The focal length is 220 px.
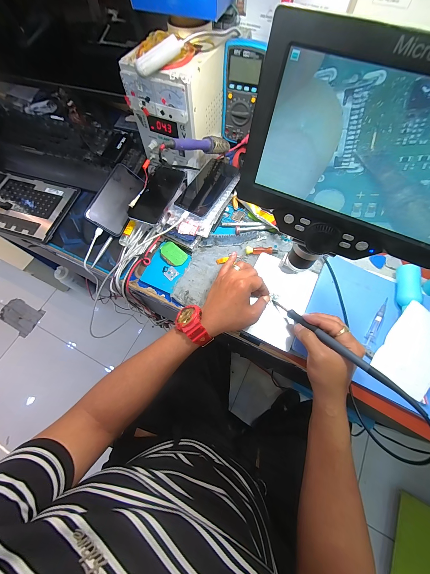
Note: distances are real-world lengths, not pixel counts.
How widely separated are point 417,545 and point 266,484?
2.746 feet

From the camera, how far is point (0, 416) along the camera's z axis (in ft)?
4.092

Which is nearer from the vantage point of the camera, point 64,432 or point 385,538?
point 64,432

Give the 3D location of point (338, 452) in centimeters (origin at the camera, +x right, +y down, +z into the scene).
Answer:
(17.2, 23.1, 30.5)

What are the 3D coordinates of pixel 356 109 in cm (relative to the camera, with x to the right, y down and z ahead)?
(9.1, -11.4, 14.1)

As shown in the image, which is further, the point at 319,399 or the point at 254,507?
the point at 254,507

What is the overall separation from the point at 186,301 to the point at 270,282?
0.168 metres

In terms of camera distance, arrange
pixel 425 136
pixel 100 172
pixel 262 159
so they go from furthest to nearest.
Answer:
pixel 100 172 > pixel 262 159 > pixel 425 136

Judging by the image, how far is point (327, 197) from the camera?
18.5 centimetres

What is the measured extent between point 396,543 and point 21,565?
1.325 m

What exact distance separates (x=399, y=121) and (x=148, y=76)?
41.2cm

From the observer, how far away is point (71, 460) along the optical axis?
0.275 metres

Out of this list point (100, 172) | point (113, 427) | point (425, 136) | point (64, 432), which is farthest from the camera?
point (100, 172)

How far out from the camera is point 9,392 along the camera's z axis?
4.143ft

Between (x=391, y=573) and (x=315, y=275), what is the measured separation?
4.130 ft

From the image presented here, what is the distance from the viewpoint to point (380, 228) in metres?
0.183

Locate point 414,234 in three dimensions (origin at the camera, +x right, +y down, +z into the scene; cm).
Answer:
(15.9, -4.2, 17.4)

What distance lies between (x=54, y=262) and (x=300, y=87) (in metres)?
1.252

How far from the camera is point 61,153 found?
568mm

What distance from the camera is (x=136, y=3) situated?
0.376 meters

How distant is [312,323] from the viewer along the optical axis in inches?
13.42

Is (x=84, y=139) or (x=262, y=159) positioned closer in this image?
(x=262, y=159)

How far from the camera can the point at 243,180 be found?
0.668ft
